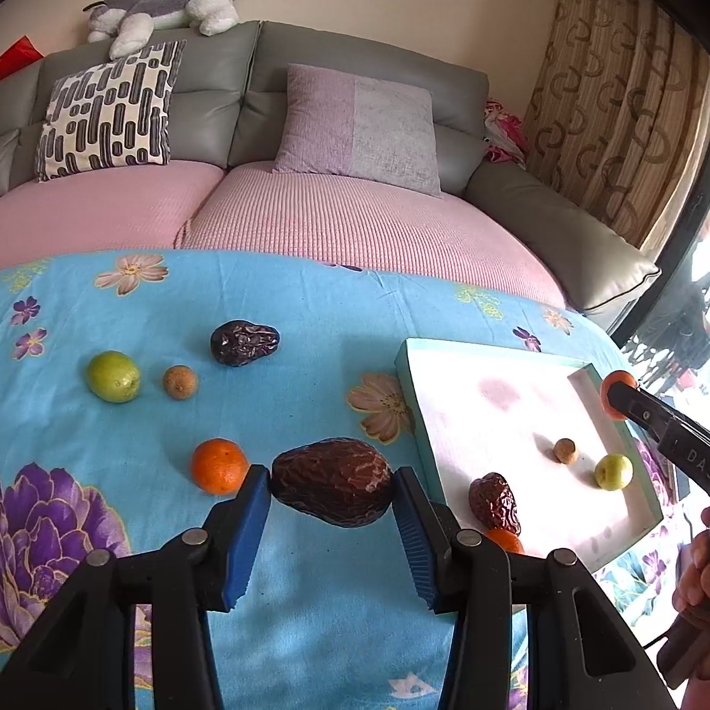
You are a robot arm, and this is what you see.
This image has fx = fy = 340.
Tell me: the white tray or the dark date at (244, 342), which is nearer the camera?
the dark date
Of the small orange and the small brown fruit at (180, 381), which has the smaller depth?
the small orange
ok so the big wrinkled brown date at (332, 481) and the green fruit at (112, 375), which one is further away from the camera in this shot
the green fruit
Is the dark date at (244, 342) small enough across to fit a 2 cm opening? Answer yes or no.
no
